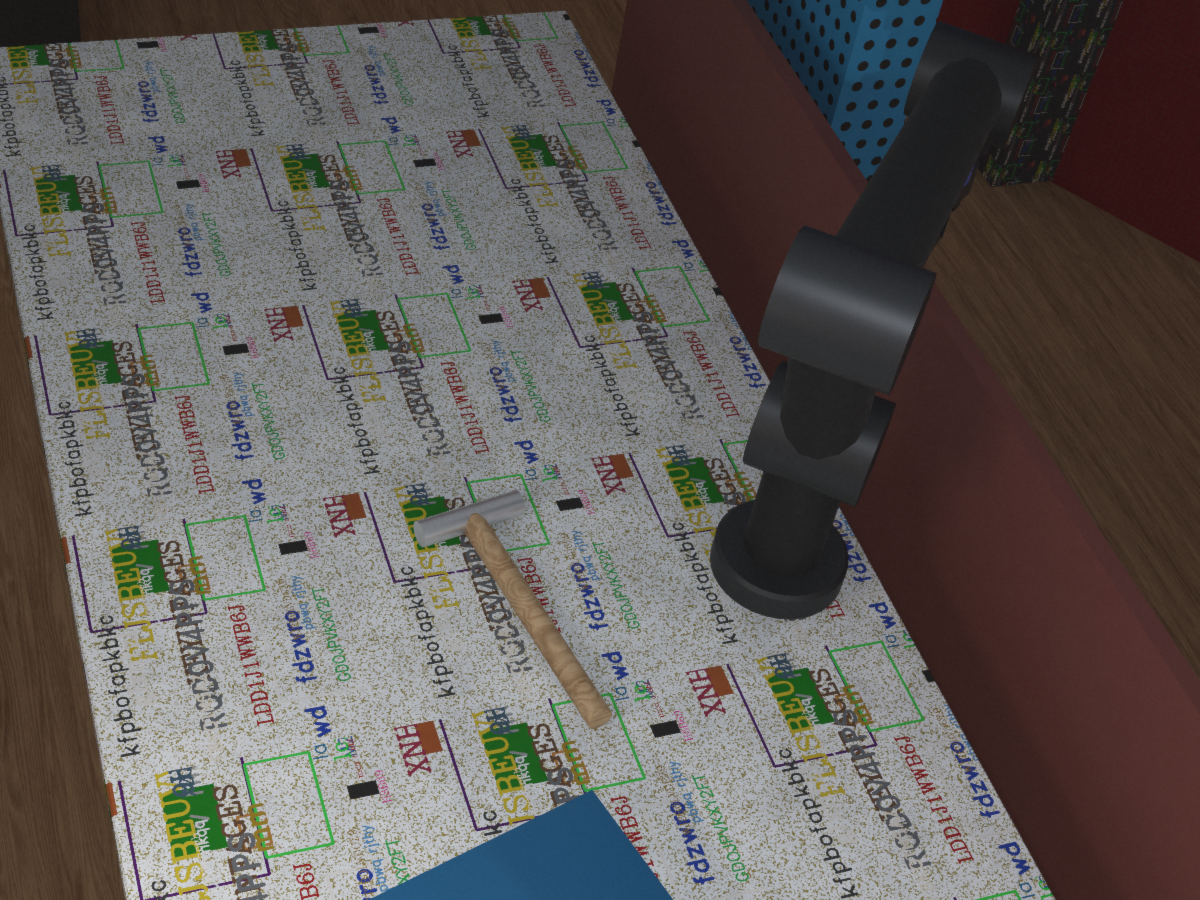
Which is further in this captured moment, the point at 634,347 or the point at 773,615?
the point at 634,347

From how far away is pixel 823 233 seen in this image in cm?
145.7

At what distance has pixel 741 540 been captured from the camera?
180.9cm

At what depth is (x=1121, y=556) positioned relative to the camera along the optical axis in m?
3.028

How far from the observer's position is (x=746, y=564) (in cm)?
178.8

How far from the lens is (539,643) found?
170.7 cm

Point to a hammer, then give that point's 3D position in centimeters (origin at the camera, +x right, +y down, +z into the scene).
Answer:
[517, 592], at (-7.8, 13.5, 173.7)

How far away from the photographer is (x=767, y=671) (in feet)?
5.722

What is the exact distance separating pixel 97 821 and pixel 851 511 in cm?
108.7

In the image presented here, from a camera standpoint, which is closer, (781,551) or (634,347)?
(781,551)

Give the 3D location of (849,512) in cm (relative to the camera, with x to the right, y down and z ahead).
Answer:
(28.5, 7.1, 209.8)

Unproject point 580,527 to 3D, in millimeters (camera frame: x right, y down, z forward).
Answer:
(-20, 78, 1838)

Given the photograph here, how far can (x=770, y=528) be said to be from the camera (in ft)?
5.739

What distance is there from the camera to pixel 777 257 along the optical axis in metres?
2.185

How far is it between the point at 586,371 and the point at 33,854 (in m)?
1.012

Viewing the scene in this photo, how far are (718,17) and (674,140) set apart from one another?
0.226m

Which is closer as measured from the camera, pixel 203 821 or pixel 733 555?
pixel 203 821

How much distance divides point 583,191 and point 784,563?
64.6 cm
